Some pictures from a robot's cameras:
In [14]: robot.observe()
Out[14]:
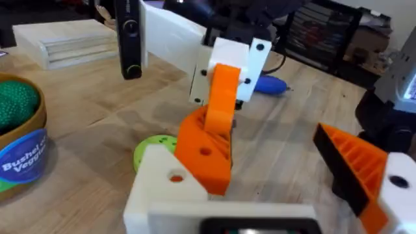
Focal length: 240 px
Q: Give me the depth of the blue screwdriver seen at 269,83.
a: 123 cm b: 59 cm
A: b
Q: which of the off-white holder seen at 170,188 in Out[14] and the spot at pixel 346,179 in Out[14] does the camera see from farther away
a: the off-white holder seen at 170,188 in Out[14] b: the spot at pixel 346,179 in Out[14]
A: b
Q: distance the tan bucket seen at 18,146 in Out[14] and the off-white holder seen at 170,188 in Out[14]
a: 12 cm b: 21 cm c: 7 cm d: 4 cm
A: b
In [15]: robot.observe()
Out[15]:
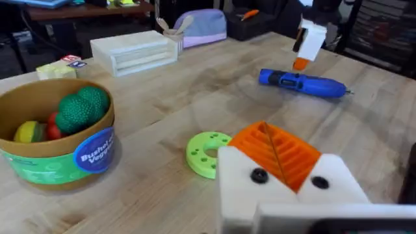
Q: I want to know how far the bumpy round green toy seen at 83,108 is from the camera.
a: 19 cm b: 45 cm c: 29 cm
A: c
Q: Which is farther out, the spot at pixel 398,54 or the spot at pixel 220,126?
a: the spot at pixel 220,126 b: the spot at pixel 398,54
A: b
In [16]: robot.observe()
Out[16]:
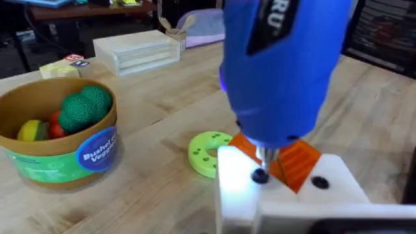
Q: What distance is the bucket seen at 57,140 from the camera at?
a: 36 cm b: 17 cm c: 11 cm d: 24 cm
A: d
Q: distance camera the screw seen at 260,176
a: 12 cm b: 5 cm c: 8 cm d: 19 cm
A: a
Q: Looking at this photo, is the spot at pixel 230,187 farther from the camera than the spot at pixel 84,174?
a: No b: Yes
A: a
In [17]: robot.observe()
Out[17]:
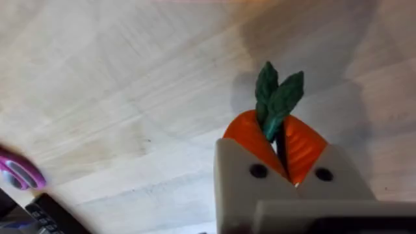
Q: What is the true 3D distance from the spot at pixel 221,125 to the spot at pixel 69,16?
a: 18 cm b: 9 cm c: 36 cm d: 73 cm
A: a
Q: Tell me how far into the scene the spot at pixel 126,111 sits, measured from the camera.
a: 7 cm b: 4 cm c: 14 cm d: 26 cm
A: d
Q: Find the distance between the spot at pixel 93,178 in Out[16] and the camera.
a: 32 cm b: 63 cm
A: a
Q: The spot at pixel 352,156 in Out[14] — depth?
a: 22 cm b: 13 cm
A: b
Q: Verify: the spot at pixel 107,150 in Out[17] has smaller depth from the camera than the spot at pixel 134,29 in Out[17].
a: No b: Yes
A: a
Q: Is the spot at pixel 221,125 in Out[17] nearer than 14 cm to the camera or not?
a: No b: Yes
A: a
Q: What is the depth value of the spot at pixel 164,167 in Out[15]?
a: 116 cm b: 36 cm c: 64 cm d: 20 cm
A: b
